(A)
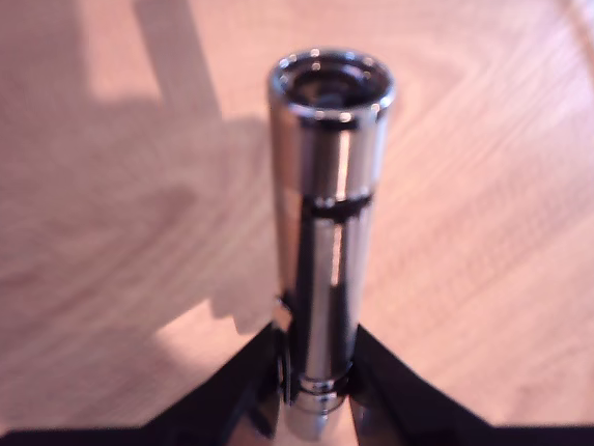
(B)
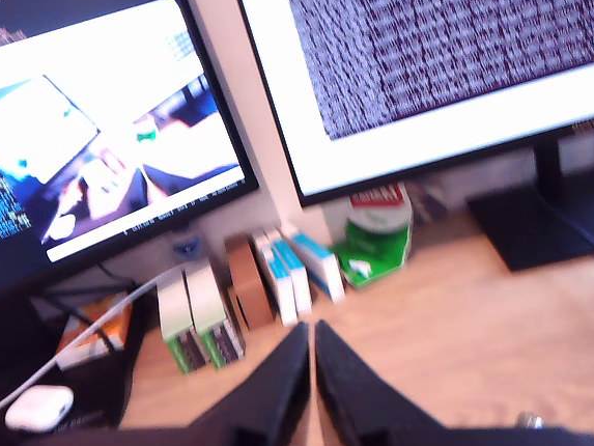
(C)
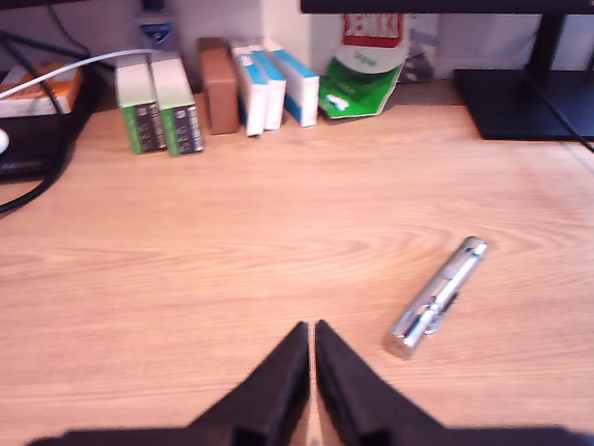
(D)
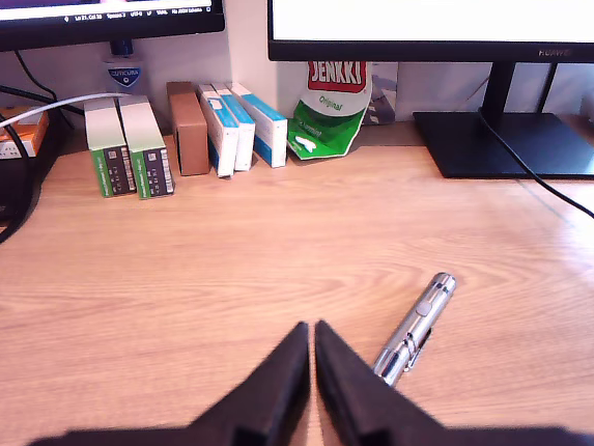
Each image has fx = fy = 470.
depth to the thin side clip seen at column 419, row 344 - 286 millimeters.
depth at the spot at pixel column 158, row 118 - 599 millimeters.
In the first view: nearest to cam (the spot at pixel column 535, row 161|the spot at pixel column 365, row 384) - The spot at pixel column 365, row 384.
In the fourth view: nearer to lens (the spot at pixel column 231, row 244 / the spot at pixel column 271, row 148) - The spot at pixel column 231, row 244.
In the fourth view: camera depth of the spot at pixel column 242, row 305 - 324 millimeters.
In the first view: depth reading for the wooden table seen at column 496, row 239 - 219 millimeters.
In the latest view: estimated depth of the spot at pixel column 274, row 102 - 620 millimeters.
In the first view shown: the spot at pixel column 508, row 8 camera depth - 204 millimeters.
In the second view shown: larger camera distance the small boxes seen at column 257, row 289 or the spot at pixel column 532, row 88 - The small boxes seen at column 257, row 289.
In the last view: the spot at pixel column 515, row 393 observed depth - 262 millimeters.
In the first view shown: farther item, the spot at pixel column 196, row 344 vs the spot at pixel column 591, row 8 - The spot at pixel column 591, row 8.
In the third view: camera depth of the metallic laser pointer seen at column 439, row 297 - 282 millimeters.
